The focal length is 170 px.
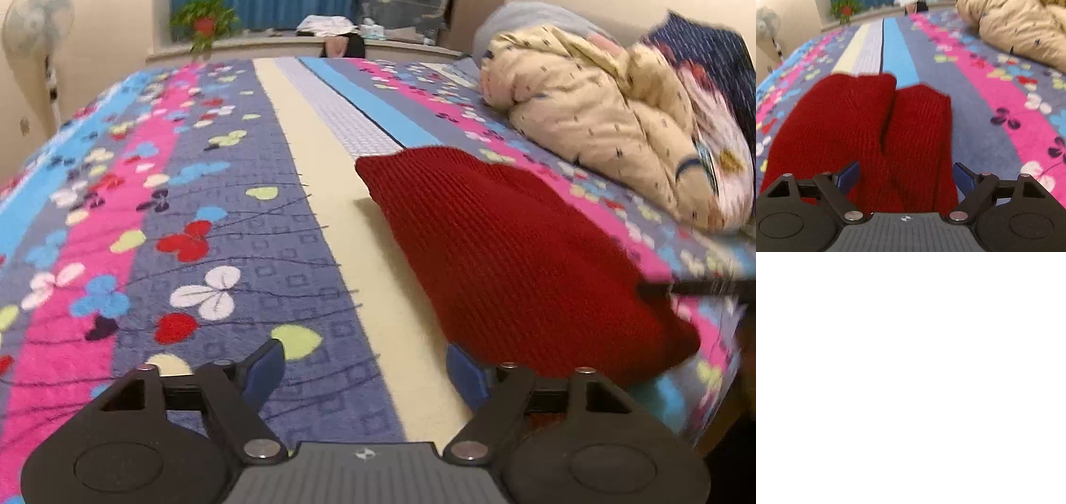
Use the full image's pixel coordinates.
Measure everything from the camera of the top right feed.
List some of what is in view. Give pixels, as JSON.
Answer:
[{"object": "dark red knitted garment", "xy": [865, 125]}]

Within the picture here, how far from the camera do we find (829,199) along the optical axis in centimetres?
6.4

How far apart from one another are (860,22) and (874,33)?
3.498ft

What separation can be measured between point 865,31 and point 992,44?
0.878 m

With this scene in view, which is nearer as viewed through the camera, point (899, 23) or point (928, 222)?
point (928, 222)

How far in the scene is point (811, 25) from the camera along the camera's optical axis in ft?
5.481

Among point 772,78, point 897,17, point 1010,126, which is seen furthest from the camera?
point 897,17

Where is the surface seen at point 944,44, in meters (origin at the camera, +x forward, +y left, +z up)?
(0.662, -0.139, 0.327)

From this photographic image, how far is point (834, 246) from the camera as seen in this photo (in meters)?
0.040

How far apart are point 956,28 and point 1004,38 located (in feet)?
1.349

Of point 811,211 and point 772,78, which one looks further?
point 772,78

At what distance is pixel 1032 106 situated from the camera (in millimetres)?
320

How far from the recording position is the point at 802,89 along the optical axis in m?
0.546

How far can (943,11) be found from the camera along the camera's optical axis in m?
1.348

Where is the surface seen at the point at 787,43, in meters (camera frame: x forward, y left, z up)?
(1.688, 1.566, 1.049)

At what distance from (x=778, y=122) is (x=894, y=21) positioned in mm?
1205

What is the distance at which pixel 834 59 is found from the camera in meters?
0.735

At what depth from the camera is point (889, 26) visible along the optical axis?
109.7 centimetres
